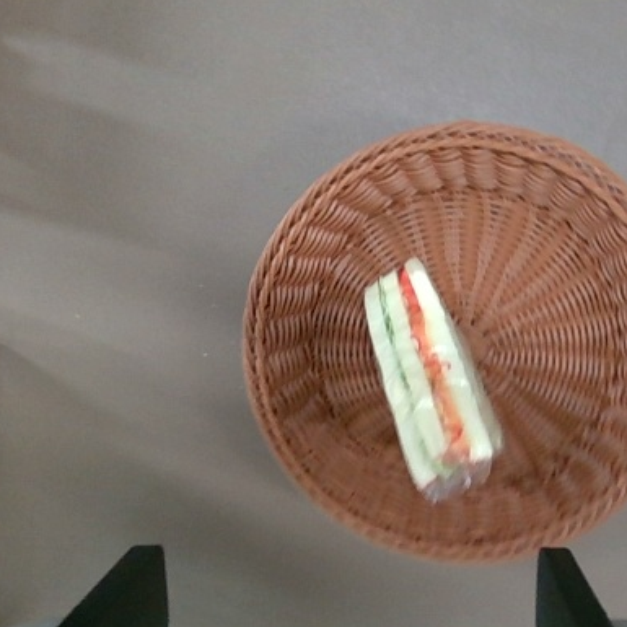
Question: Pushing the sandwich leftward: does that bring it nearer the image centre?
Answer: Yes

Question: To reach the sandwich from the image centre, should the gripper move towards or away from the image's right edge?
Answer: Towards

